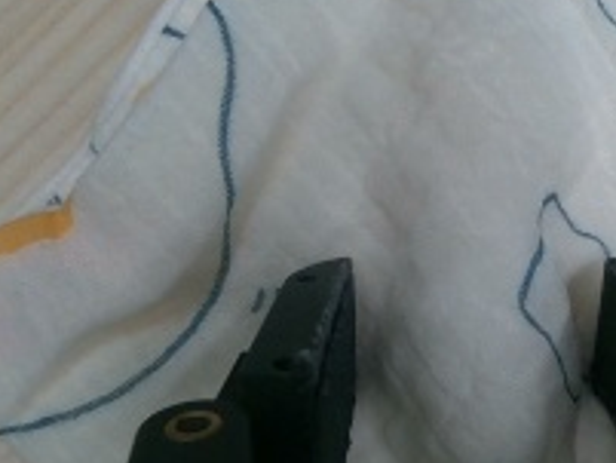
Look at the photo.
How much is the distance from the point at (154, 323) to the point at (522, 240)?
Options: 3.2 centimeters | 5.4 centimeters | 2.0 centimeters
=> 5.4 centimeters
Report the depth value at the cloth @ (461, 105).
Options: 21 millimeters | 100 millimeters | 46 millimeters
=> 100 millimeters
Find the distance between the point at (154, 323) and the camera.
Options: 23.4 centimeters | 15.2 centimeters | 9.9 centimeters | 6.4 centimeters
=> 9.9 centimeters
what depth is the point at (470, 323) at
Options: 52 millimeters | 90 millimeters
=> 90 millimeters
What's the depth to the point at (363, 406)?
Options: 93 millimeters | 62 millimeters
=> 93 millimeters
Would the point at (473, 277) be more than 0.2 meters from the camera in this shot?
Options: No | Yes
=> No
